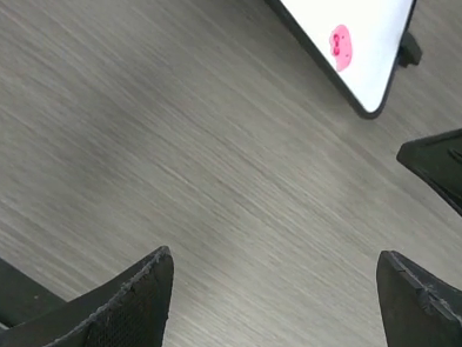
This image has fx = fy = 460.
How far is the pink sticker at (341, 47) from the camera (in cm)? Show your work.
True size ≈ 2.6 cm
Endpoints: (338, 26), (344, 68)
Size in pixels = √((344 − 338)² + (68 − 26)²) = 42 px
Depth = focal length × true size ÷ size in pixels = 460 × 2.6 ÷ 42 = 28.5 cm
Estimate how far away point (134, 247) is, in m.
0.336
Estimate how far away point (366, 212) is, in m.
0.387
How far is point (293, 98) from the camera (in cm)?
37.6
